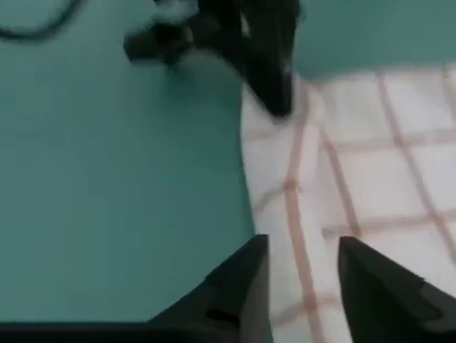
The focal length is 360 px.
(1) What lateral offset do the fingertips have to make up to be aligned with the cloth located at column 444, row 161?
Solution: Just about 11.6 cm right.
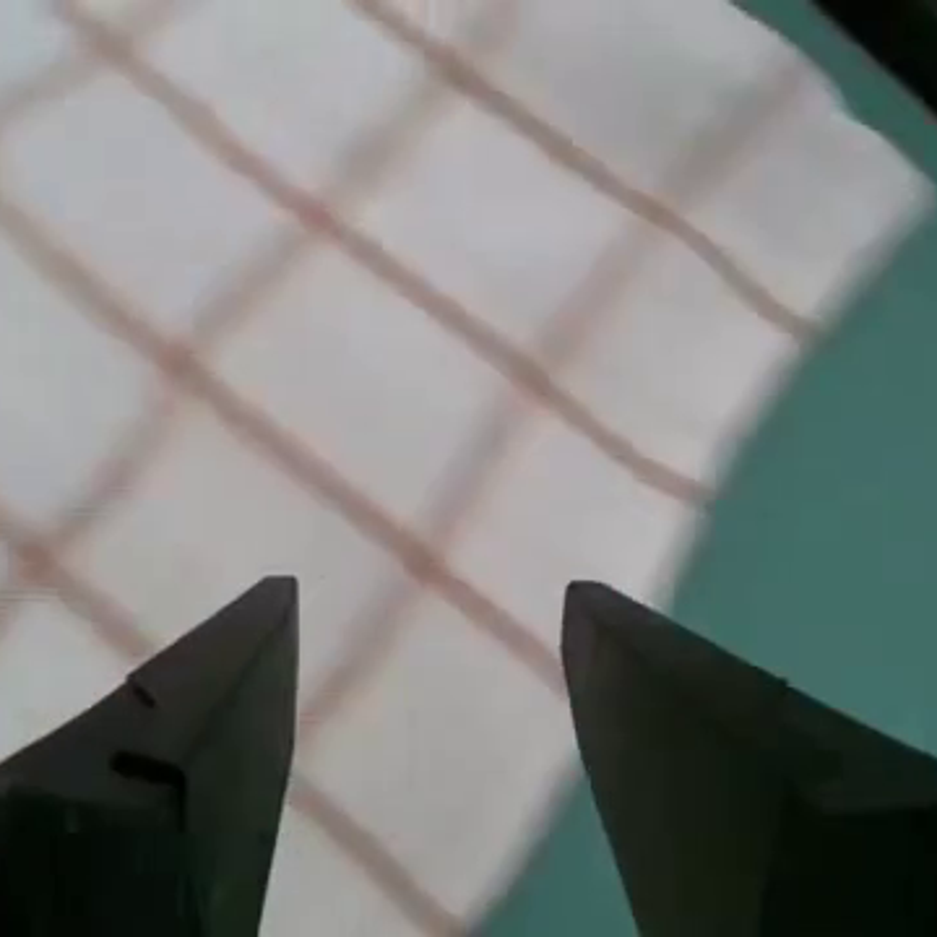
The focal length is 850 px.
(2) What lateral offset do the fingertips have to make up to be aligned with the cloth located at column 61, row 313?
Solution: Just about 8.0 cm left.
